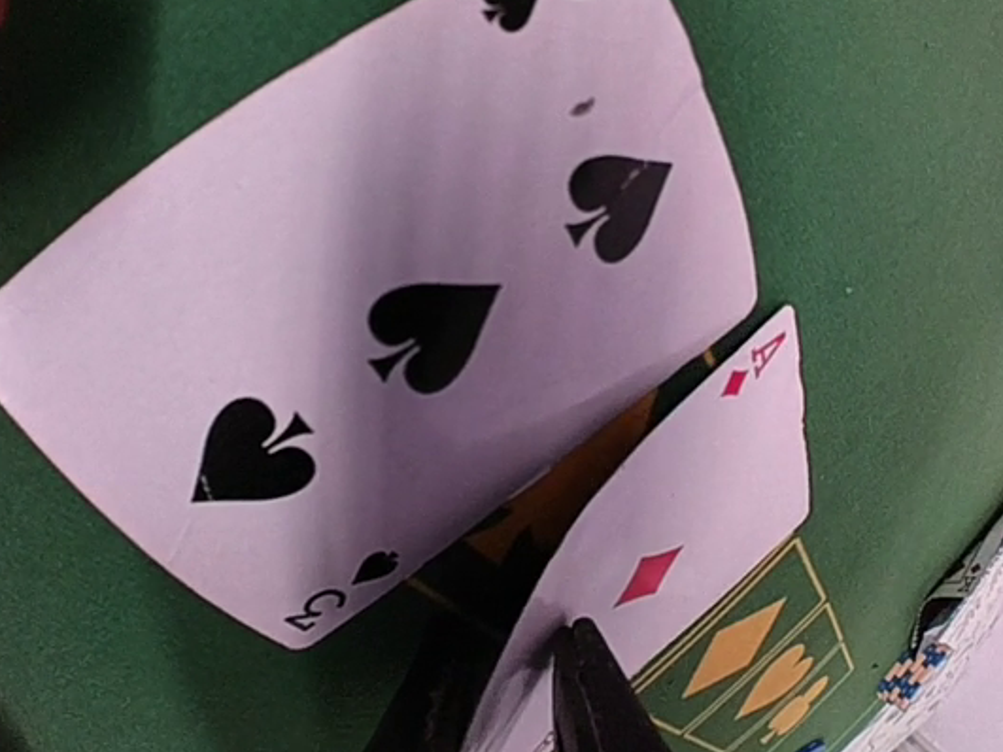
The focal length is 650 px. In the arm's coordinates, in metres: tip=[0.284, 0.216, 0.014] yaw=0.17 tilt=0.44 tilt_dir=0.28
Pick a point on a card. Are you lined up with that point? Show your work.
Card: at (414, 267)
Going straight down, the gripper lands at: (501, 630)
Error right in the picture ≈ -0.008 m
Error up in the picture ≈ 0.063 m
Picture right, in the arm's axes = (cos(yaw), sin(yaw)) = (cos(0.17), sin(0.17)) = (0.986, 0.169)
Picture up, in the arm's axes = (-sin(yaw), cos(yaw)) = (-0.169, 0.986)
Move = error right × picture right + error up × picture up = -0.008 × (0.986, 0.169) + 0.063 × (-0.169, 0.986) = (-0.019, 0.061) m
Goal = tip + move = (0.284, 0.216) + (-0.019, 0.061) = (0.265, 0.277) m
Distance to move = √((-0.019)² + 0.061²) = 0.064 m
Lined up (within 0.02 m)? 0.064 ≥ 0.02, so no
